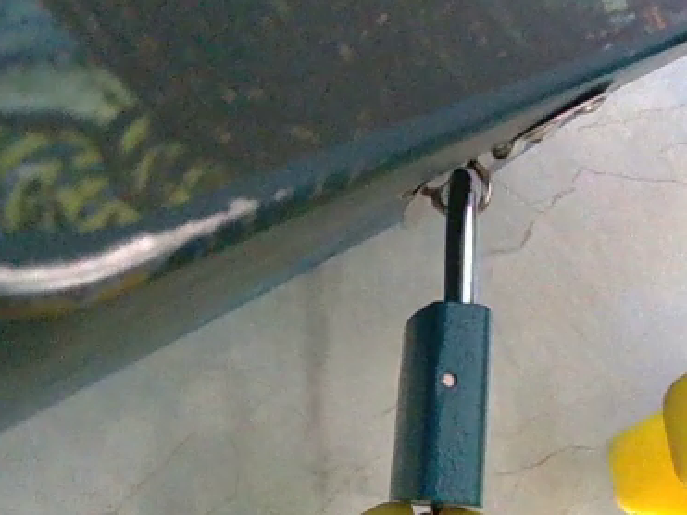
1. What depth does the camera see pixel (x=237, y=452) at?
Relative to the camera, pixel (x=237, y=452) sits at a depth of 121 millimetres.
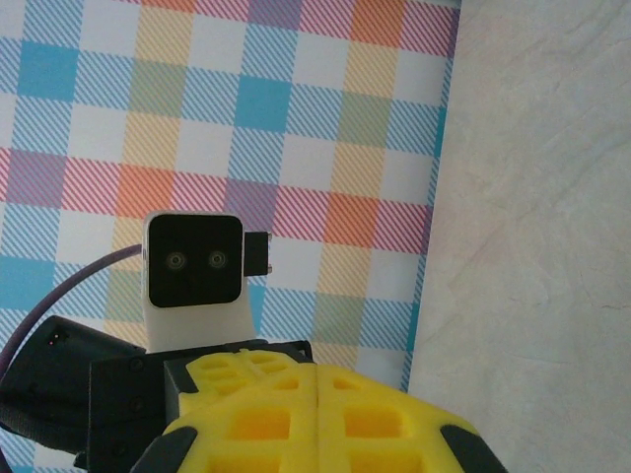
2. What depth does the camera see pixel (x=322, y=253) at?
Relative to the camera, pixel (x=322, y=253) sits at a depth of 672 millimetres.
